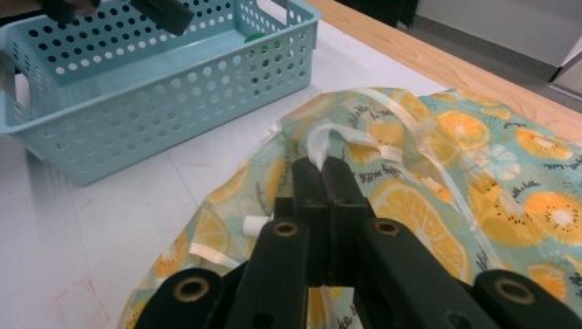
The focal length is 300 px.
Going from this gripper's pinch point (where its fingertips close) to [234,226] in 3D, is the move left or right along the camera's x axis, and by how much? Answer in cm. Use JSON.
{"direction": "left", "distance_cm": 4.4}

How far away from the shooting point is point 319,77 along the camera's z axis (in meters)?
0.369

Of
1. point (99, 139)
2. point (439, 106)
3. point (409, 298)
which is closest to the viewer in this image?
point (409, 298)

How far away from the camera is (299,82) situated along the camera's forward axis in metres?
0.344

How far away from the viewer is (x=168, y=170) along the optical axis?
28.5 cm

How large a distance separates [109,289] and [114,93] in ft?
0.486

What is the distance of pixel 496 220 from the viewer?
199 millimetres

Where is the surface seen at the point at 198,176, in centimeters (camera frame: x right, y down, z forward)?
(-8.6, 1.1, 27.8)

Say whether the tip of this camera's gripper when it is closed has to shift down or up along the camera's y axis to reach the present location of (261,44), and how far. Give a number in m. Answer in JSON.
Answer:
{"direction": "up", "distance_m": 0.117}

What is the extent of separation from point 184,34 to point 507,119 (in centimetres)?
41.3

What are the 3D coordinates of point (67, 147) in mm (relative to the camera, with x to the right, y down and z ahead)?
(-181, -14, 241)

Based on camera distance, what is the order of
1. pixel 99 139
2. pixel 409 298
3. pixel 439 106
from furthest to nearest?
pixel 439 106, pixel 99 139, pixel 409 298

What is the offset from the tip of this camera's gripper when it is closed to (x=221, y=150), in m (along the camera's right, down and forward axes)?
(-0.077, -0.021, 0.186)

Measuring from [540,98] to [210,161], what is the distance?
382 millimetres

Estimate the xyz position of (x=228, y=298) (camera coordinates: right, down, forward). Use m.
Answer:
(-0.012, 0.027, 0.060)

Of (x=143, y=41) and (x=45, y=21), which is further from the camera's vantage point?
(x=143, y=41)

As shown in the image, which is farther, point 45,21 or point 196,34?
point 196,34

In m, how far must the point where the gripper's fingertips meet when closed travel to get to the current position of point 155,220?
0.188

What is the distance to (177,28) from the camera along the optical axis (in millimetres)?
221

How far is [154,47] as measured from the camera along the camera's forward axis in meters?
0.415

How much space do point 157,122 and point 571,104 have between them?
61.36 inches

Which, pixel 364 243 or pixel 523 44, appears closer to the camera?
pixel 364 243

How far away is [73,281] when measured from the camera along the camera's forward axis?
8.67 inches

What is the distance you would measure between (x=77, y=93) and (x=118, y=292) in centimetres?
28.0

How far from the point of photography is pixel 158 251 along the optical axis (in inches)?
9.10

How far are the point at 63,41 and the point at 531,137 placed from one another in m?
0.516

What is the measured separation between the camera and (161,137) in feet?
0.938
